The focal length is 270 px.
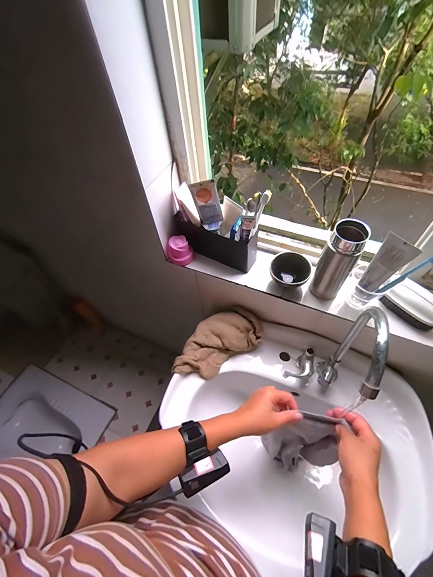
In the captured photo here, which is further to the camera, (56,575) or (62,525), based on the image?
(62,525)

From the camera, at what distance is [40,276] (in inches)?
43.31

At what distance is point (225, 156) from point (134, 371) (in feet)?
6.087

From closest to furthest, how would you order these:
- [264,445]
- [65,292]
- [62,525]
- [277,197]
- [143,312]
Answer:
[62,525] < [264,445] < [65,292] < [143,312] < [277,197]

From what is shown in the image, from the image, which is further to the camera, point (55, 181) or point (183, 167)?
point (55, 181)

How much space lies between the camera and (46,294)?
3.848 feet

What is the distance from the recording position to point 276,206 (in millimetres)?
2532

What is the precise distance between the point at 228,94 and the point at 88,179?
1.707 m

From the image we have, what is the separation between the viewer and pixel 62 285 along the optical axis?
1160mm

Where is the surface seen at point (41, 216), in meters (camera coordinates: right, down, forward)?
(-0.546, -0.226, 0.842)

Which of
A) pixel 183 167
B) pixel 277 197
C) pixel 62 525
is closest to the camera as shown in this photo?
pixel 62 525

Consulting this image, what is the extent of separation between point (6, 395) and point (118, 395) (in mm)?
523

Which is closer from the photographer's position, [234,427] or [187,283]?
[234,427]

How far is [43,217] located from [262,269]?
2.334 feet

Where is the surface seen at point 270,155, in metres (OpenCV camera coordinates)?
(0.452, -1.116, 2.260)

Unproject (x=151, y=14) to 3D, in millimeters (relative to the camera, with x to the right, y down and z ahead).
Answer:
(-93, -394, 387)

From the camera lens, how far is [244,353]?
0.691 m

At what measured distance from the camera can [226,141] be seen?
221.1cm

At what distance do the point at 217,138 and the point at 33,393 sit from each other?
212.0 centimetres

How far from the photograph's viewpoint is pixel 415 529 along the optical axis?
0.472m

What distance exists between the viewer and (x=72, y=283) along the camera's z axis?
3.864ft

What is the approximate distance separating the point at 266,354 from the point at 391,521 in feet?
1.237

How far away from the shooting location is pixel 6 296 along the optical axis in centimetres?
111.7
